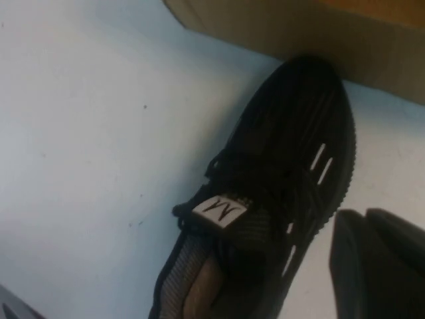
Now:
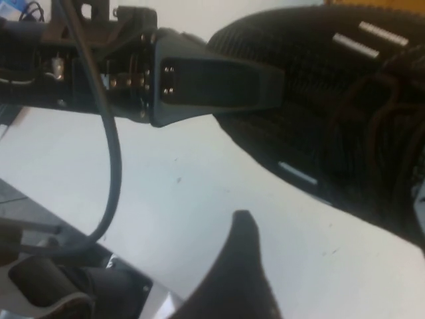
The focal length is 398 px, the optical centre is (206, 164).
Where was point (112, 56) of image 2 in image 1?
moved
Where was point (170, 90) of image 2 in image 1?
out of view
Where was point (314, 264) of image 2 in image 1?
[118, 238]
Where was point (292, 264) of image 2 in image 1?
[97, 238]
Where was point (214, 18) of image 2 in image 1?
out of view
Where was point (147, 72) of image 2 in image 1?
out of view
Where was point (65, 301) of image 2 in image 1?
out of view
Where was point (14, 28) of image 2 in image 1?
out of view
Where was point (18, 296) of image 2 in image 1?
out of view
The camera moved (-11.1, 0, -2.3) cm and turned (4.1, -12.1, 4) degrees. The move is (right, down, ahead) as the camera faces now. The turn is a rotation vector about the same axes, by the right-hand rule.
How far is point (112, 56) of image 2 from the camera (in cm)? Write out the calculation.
Match in image 1: it moved, so can't triangulate
Depth by eye ~ 20.8 cm
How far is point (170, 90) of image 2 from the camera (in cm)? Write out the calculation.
Match in image 1: out of view, so can't triangulate
Depth by eye ~ 21.8 cm
